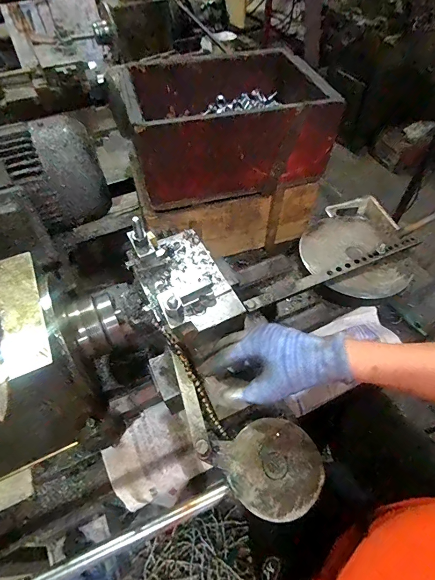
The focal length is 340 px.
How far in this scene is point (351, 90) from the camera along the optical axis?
208.1cm

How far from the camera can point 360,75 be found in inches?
77.41

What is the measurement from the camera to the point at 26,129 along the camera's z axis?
0.570m

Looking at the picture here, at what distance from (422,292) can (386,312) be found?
99mm

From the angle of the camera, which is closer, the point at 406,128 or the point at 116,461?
the point at 116,461

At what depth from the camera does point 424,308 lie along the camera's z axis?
697 mm

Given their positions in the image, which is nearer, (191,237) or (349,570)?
(349,570)

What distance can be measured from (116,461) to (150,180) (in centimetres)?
45.5

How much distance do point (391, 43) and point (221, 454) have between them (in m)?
2.215

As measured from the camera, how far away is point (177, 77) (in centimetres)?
66.9

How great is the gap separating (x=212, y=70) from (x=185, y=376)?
1.965 ft

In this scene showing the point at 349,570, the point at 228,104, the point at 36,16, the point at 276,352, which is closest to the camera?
the point at 276,352

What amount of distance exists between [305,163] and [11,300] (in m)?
0.533

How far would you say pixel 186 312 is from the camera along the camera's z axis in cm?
45.4

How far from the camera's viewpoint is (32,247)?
0.549 m

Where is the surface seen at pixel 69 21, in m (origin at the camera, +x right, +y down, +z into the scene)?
(-0.936, -1.702, 2.160)

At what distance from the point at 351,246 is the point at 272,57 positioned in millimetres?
413

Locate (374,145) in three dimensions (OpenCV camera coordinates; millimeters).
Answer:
(1070, -984, 2321)

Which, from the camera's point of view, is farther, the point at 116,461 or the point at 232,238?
the point at 232,238

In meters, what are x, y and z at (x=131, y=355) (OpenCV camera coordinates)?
(-0.137, 0.104, 0.541)

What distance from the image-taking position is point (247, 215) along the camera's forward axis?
0.693 m

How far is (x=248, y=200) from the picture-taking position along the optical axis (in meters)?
0.663

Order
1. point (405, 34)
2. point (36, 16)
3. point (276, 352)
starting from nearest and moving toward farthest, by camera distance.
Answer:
point (276, 352) → point (405, 34) → point (36, 16)
